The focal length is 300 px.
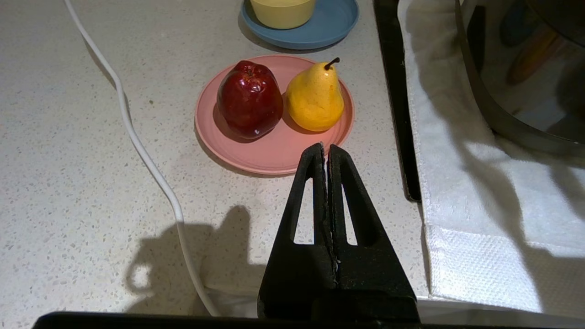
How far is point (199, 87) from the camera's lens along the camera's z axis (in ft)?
1.394

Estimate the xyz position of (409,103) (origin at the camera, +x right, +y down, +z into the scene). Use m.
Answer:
(0.160, -0.092, 0.414)

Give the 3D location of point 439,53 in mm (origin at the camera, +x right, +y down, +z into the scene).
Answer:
(228, -181, 464)

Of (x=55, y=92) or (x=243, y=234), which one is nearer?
(x=243, y=234)

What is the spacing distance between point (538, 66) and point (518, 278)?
0.680ft

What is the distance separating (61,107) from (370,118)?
1.376ft

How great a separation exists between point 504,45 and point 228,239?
14.10 inches

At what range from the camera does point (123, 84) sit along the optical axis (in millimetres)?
423

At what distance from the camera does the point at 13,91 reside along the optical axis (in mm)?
410

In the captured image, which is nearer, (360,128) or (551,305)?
(551,305)

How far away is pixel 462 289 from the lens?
0.287 metres

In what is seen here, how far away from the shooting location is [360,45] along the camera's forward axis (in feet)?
1.629

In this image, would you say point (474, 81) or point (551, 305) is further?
point (474, 81)

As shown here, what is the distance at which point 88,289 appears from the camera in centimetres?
28.1

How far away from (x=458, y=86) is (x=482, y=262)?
25.4cm

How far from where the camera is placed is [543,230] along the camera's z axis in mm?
318

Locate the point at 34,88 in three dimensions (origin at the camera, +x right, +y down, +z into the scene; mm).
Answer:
(-363, -113, 413)

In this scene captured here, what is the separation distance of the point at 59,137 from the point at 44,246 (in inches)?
5.71

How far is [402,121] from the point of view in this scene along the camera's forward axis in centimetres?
40.5

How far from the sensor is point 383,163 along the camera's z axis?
36.9 cm

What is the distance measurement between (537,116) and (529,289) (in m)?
0.175
